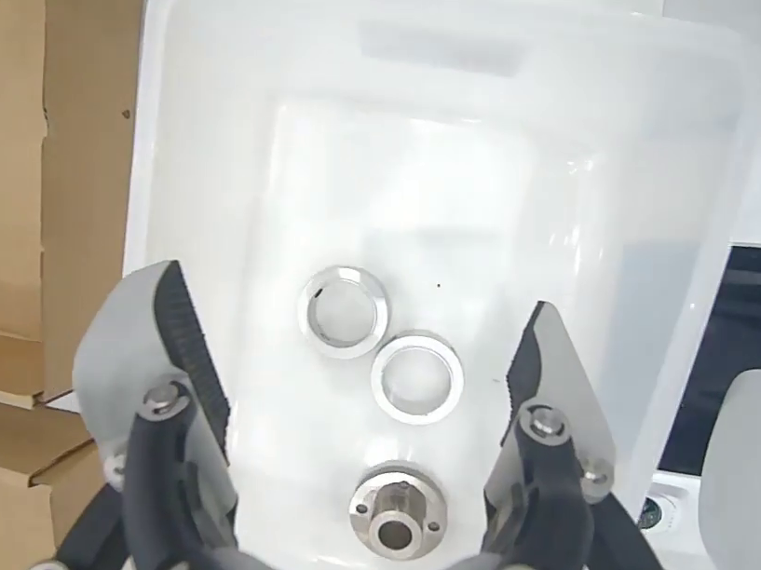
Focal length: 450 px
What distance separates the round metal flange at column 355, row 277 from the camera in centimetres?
24.0
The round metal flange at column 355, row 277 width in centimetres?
4.9
